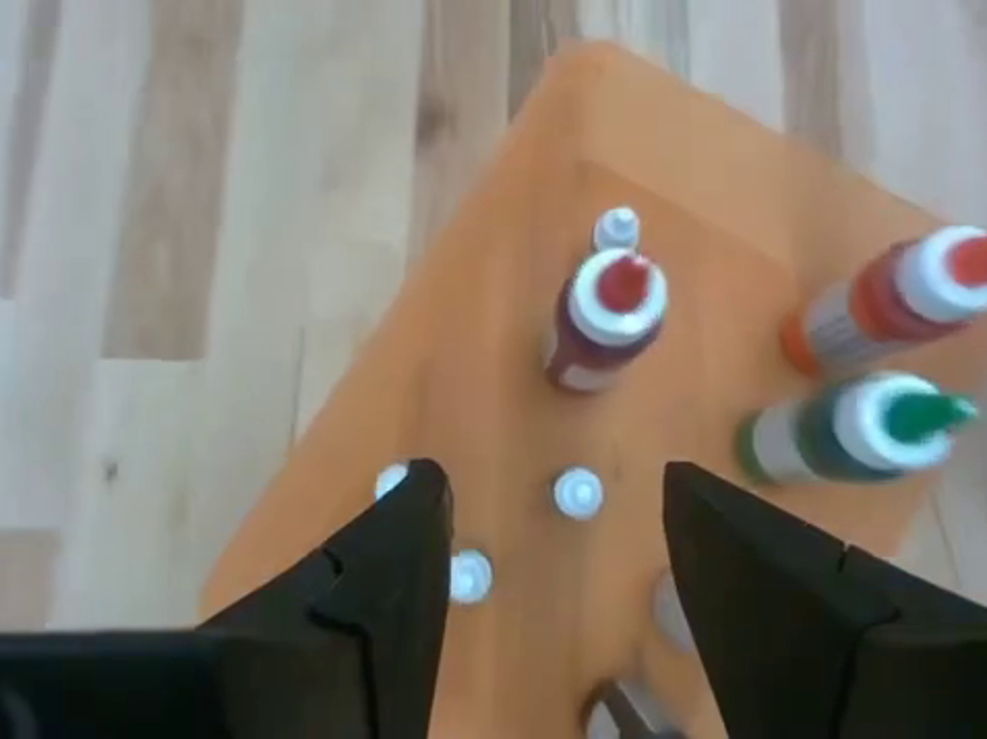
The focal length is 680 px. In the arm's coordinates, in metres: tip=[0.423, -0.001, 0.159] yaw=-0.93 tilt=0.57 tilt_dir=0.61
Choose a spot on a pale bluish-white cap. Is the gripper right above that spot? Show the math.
Pale bluish-white cap: pixel (578, 489)
Spot straight below the gripper: (511, 505)
Gap right in the picture ≈ 0.021 m
Gap up in the picture ≈ 0.005 m
Picture right, in the arm's axes = (cos(yaw), sin(yaw)) = (cos(-0.93), sin(-0.93)) = (0.598, -0.802)
Picture up, in the arm's axes = (-sin(yaw), cos(yaw)) = (0.802, 0.598)
Move = gap right · picture right + gap up · picture up = 0.021 · (0.598, -0.802) + 0.005 · (0.802, 0.598) = (0.017, -0.014) m
New position = tip + move = (0.423, -0.001) + (0.017, -0.014) = (0.440, -0.015) m
Length of the move = √(0.017² + (-0.014)²) = 0.022 m
Lined up (within 0.02 m)? 0.022 ≥ 0.02, so no
